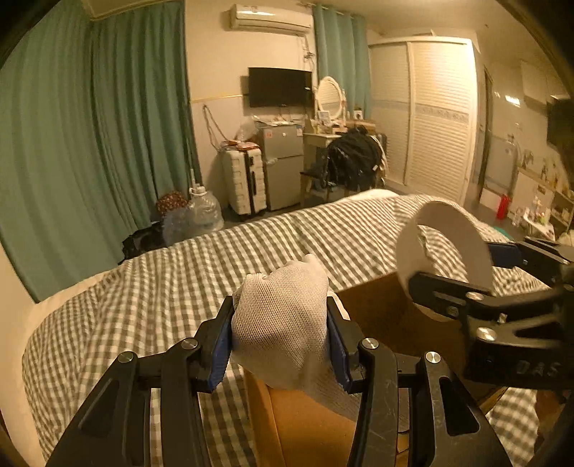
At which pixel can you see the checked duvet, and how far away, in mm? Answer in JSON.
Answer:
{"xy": [144, 287], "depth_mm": 318}

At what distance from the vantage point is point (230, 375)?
243 millimetres

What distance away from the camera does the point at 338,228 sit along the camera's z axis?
0.491 meters

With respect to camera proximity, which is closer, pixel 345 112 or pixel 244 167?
pixel 244 167

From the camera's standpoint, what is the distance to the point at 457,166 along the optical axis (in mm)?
1647

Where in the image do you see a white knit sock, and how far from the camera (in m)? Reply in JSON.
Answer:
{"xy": [283, 323], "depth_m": 0.086}

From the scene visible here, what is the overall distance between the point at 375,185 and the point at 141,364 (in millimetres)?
1620

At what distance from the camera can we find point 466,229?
0.410 feet

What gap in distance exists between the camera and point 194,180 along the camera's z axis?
203.0 centimetres

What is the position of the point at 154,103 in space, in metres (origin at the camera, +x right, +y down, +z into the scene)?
(-1.163, -1.333, 1.514)

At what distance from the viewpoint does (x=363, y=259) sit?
41.5cm

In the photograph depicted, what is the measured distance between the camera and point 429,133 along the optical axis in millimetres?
1807

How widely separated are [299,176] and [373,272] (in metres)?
1.829

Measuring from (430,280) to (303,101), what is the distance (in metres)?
2.512

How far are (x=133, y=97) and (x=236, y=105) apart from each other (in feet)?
3.386

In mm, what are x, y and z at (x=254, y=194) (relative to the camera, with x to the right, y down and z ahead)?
(-214, -455, 1923)

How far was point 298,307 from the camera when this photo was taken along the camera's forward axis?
0.089 m

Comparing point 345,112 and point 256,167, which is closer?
point 256,167

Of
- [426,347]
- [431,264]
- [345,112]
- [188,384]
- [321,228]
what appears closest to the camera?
[188,384]
